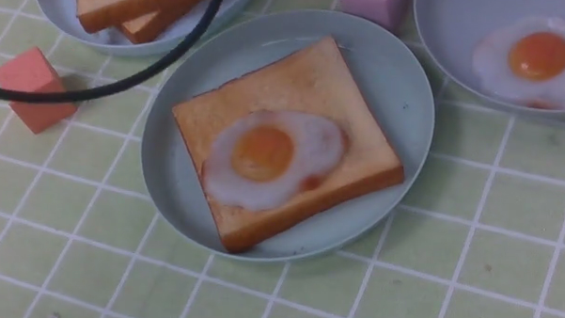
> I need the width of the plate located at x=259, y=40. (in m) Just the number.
0.187
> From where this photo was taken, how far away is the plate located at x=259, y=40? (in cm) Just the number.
57.9
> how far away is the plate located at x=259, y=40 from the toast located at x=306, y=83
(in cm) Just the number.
6.1
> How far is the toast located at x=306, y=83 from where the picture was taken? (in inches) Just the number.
21.3
